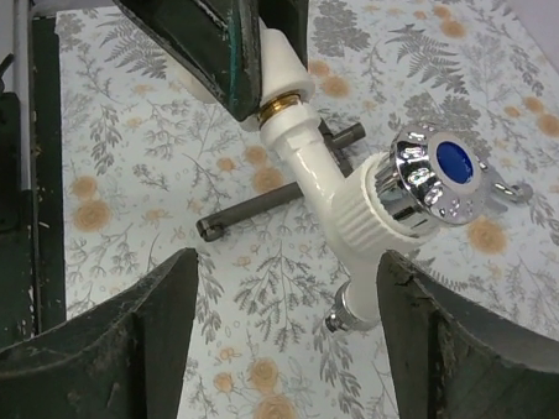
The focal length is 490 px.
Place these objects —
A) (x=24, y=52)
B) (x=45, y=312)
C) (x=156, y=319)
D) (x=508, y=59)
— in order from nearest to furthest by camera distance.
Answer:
(x=156, y=319) → (x=45, y=312) → (x=24, y=52) → (x=508, y=59)

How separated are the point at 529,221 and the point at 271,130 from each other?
481 millimetres

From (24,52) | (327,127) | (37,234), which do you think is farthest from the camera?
(24,52)

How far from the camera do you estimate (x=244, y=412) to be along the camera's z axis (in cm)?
44.9

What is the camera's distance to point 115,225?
0.54 m

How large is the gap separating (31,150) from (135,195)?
0.470 ft

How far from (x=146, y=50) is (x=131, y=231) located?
285mm

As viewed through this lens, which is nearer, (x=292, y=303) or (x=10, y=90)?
(x=292, y=303)

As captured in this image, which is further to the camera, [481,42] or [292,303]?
[481,42]

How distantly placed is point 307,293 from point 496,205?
9.45 inches

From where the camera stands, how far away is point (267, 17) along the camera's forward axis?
23.6cm

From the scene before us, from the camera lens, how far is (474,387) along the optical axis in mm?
71

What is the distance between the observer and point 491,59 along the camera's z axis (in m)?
0.71

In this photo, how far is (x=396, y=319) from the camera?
0.12 meters

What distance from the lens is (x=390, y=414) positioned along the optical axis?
0.45m

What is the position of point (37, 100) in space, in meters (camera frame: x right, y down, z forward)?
(-0.308, -0.139, 0.622)

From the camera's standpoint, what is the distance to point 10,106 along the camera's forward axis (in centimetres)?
59.6

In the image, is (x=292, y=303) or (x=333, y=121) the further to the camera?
(x=333, y=121)

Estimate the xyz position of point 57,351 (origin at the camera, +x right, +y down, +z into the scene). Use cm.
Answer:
(-3.5, 2.3, 7.7)

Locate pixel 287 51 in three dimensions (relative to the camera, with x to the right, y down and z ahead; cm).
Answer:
(0.3, -6.7, 20.4)

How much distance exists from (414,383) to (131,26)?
708 millimetres

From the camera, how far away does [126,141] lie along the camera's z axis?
1.950ft

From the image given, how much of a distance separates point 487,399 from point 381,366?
437mm
